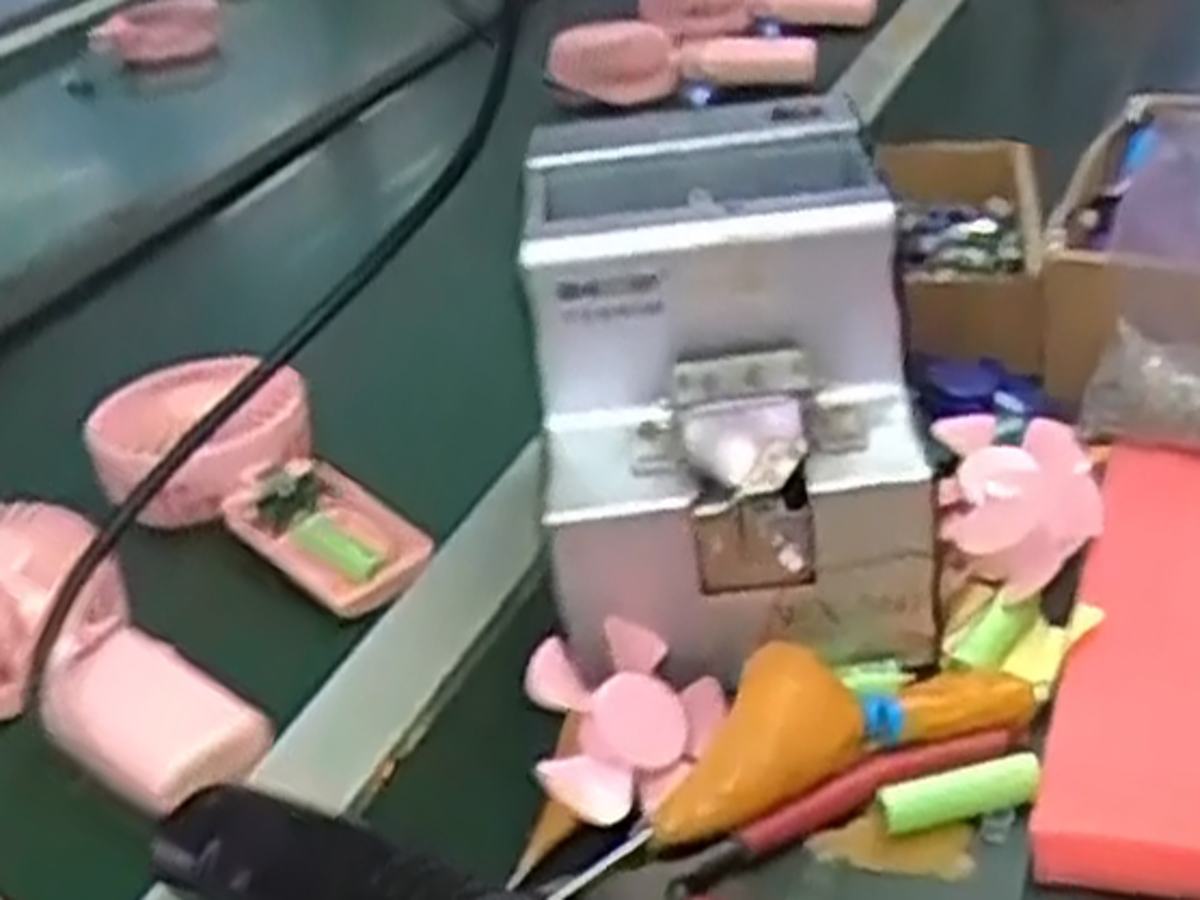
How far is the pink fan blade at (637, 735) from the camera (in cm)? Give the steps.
Edge pixels: (665, 642), (545, 792)
True span ≈ 6.0 cm
Span in the image = sqrt((665 - 545)^2 + (792 - 642)^2) = 192 px
Focal length ≈ 1650 px
Distance from the camera = focal length * true span / span in the image = 1650 * 6.0 / 192 = 51.6 cm
